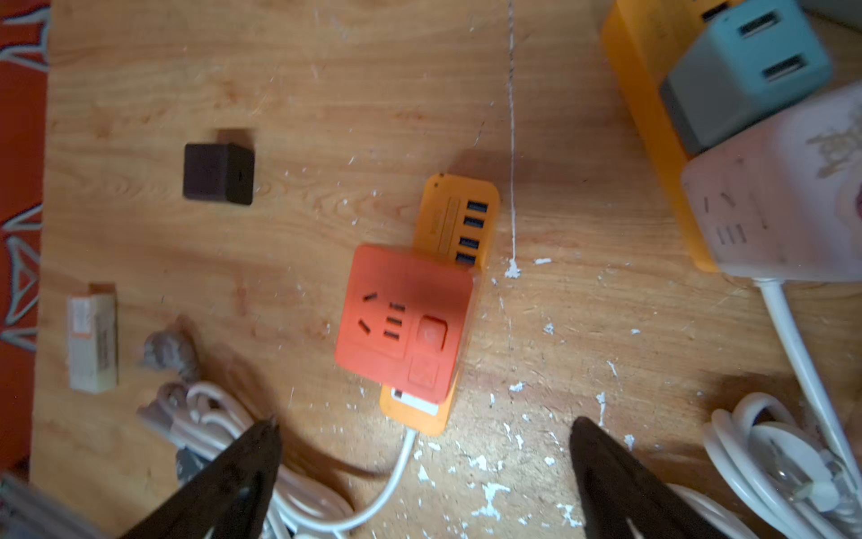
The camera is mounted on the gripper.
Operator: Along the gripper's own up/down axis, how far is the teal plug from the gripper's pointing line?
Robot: 0.100 m up
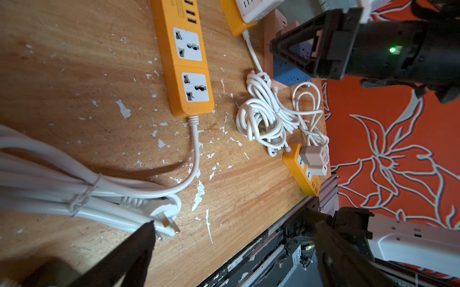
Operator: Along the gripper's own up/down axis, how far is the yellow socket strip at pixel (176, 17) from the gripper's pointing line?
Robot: 0.122 m up
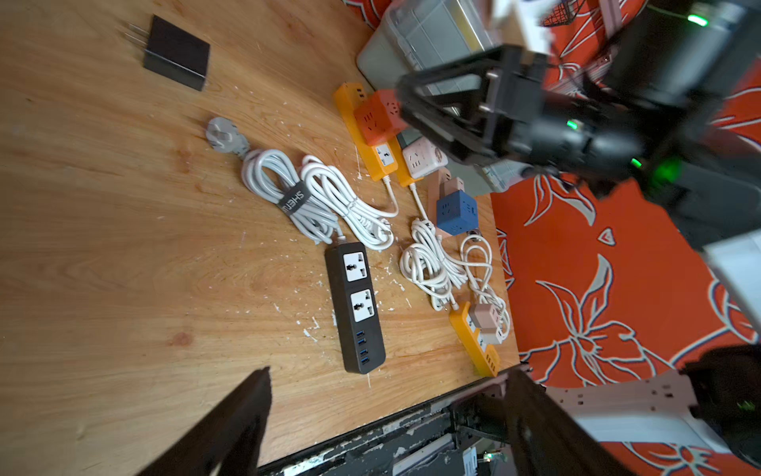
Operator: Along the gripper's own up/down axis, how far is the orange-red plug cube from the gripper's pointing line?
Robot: 0.045 m up
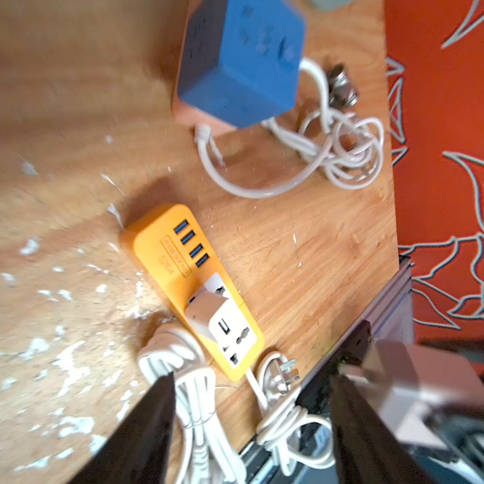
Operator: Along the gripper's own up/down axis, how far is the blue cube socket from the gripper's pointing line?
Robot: 0.092 m up
